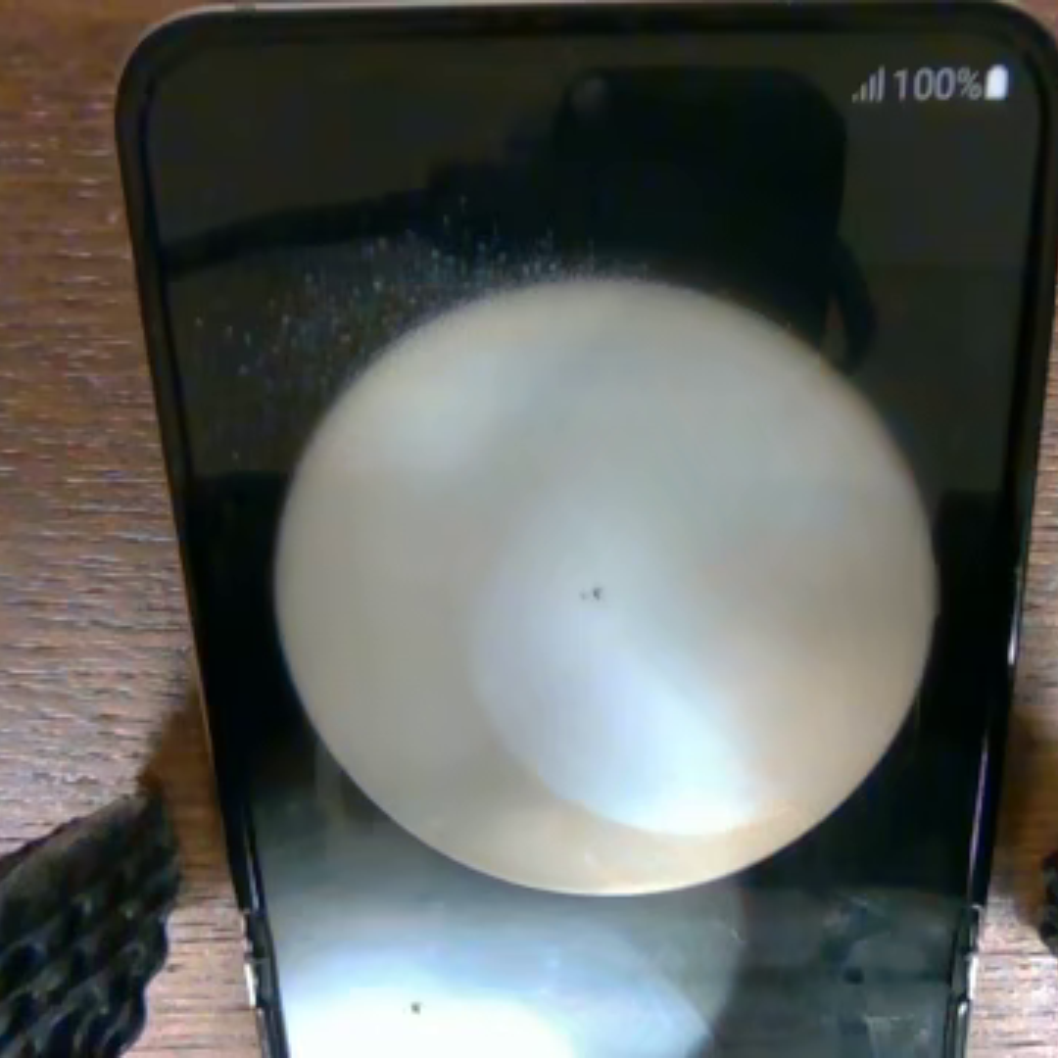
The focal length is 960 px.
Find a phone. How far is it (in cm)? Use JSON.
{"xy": [401, 160], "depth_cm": 7.4}
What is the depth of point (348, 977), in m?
0.095
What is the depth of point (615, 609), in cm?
8.1
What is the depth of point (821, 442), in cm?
7.9
